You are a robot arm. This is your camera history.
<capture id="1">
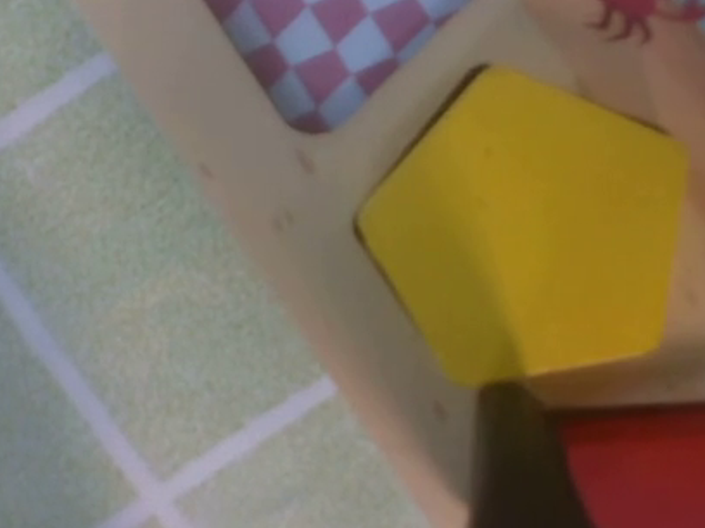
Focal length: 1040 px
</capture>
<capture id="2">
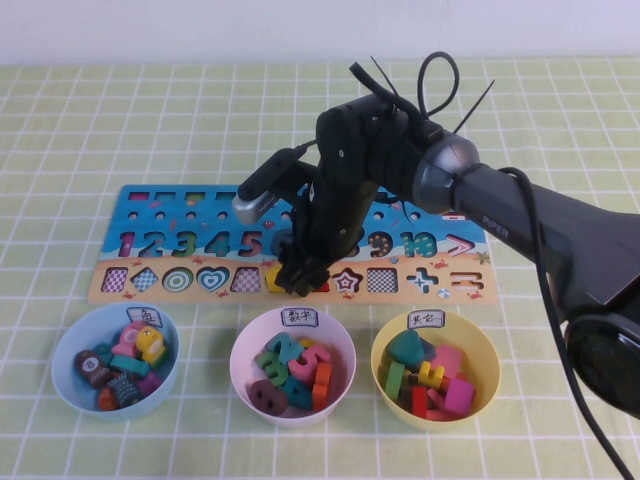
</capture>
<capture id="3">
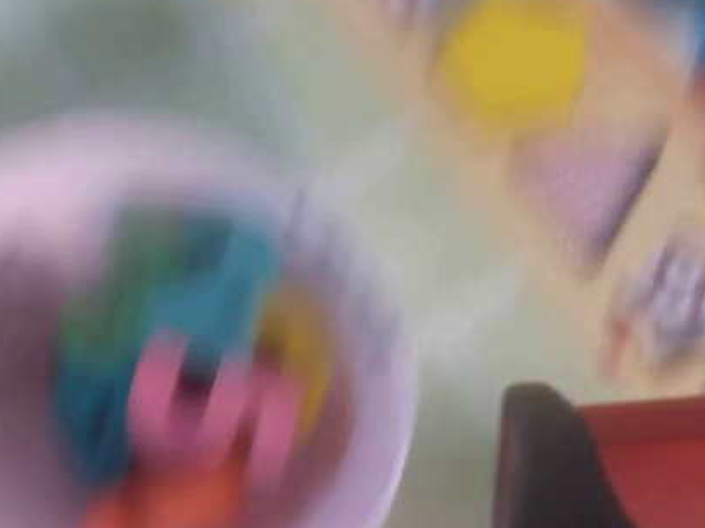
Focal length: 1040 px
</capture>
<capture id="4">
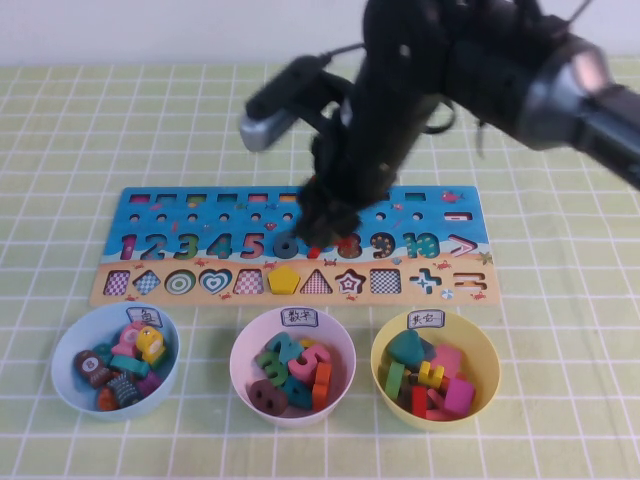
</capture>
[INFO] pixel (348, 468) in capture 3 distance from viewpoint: 24.7 centimetres.
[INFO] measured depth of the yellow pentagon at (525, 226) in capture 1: 12.3 centimetres.
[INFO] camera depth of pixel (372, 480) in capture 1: 13.6 centimetres.
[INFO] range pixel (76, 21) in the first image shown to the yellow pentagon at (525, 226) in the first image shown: 6.0 centimetres.
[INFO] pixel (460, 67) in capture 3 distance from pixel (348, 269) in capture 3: 6.4 centimetres.
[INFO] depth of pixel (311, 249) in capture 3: 24.4 centimetres.
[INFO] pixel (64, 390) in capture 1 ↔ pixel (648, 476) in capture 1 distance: 7.3 centimetres.
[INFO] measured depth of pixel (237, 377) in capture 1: 13.4 centimetres.
